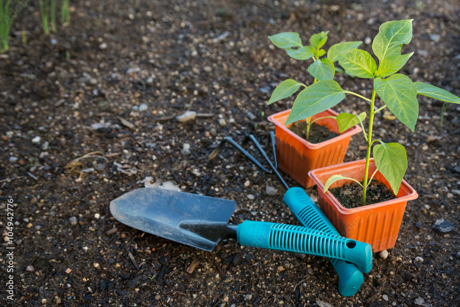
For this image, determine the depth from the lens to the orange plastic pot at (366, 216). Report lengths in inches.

approximately 18.9 in

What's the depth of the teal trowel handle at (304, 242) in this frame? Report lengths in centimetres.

approximately 46.3 cm

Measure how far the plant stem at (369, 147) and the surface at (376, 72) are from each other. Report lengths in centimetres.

approximately 7.5 cm

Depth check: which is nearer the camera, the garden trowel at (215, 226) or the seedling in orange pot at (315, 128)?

the garden trowel

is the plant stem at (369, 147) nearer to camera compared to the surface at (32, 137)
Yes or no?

yes

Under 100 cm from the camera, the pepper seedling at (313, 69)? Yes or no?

yes

